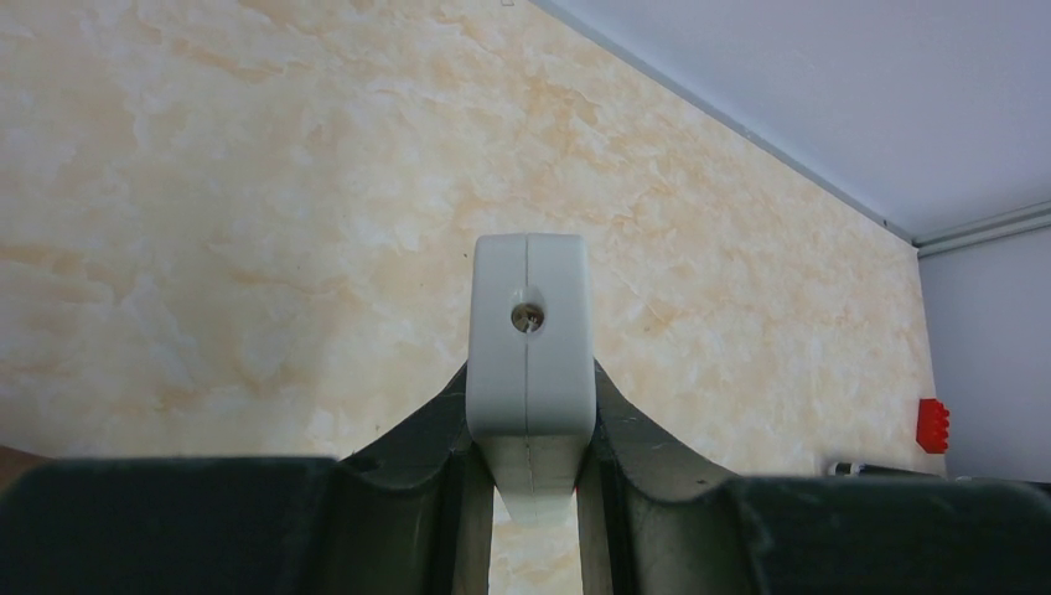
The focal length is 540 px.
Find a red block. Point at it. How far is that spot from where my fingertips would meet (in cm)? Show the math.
Where the fingertips would meet: pixel (534, 367), depth ≈ 14.9 cm
Red block: pixel (932, 422), depth ≈ 68.7 cm
Forward = object depth - fingertip depth = 68.7 - 14.9 = 53.8 cm
Right of the fingertips ≈ 51.7 cm
Down from the fingertips ≈ 14.2 cm
Distance = √(forward² + right² + down²) = √(53.8² + 51.7² + 14.2²) = 76.0 cm
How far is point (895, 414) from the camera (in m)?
0.669
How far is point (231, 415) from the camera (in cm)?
28.2
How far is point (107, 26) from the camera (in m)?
0.290
